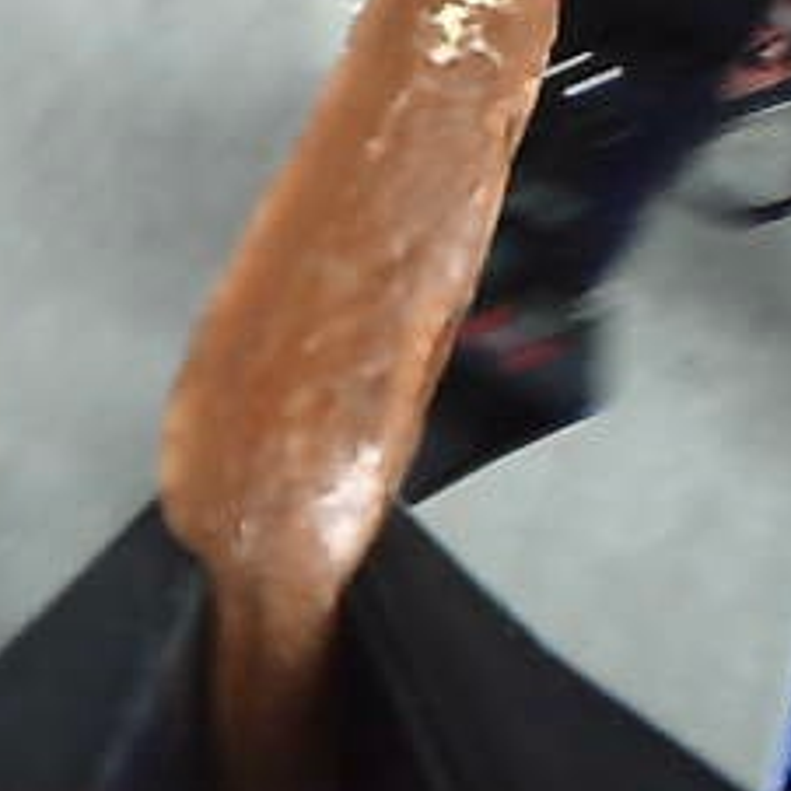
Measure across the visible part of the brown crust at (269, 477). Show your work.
Actual span ≈ 1.6 cm
Edges: (163, 449), (390, 510)
Span in the image = √((390 − 163)² + (510 − 449)²) = 235 px
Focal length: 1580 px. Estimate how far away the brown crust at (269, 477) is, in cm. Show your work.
Distance from the camera = focal length × actual span ÷ span in the image = 1580 × 1.6 ÷ 235 = 10.8 cm
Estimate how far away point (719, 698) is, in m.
0.565
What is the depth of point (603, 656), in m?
0.573
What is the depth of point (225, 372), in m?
0.110
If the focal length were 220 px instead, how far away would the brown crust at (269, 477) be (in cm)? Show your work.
Distance from the camera = focal length × actual span ÷ span in the image = 220 × 1.6 ÷ 235 = 1.5 cm
